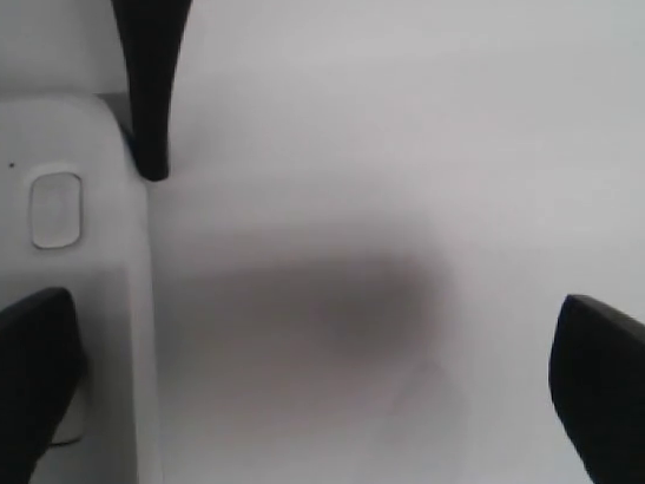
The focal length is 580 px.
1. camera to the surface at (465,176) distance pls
0.163 m
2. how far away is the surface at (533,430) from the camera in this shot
0.151 m
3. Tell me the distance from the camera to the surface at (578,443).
0.116 m
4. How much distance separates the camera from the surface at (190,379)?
0.145 m
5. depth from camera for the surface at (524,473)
0.149 m
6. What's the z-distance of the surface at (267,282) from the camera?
0.153 m
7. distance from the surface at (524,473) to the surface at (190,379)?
0.085 m
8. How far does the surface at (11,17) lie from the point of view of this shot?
0.163 m
